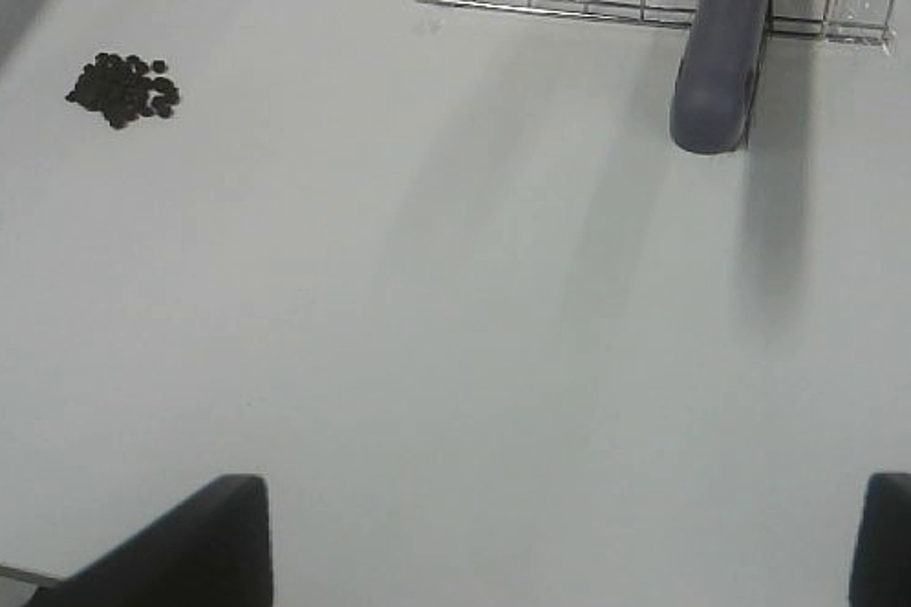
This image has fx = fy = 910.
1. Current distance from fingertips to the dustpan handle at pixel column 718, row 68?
24 centimetres
